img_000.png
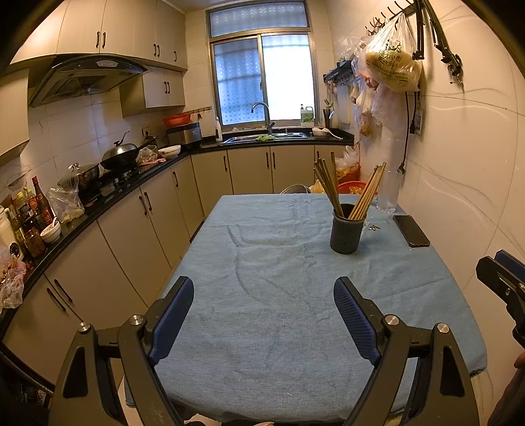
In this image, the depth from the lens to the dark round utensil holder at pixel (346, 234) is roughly four hundred twenty-nine millimetres.
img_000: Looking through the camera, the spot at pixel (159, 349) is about sixty-four millimetres away.
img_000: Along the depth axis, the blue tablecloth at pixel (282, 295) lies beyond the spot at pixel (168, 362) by one hundred twenty-three millimetres.
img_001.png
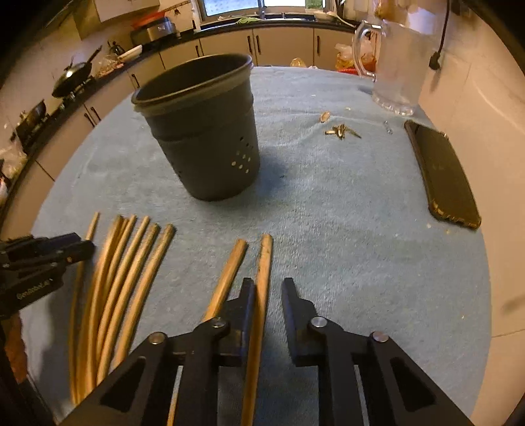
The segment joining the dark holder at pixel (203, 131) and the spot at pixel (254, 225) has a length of seventy-six millimetres.
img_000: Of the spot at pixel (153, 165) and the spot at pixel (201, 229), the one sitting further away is the spot at pixel (153, 165).
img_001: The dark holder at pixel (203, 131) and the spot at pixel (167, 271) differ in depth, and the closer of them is the dark holder at pixel (203, 131).
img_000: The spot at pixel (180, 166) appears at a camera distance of one thousand five hundred six millimetres.
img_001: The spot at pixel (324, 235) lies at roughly one hundred forty-one millimetres from the camera.
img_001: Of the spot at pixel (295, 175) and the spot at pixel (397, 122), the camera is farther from the spot at pixel (397, 122).
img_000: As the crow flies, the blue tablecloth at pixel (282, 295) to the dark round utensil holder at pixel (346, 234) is one hundred ninety-nine millimetres.
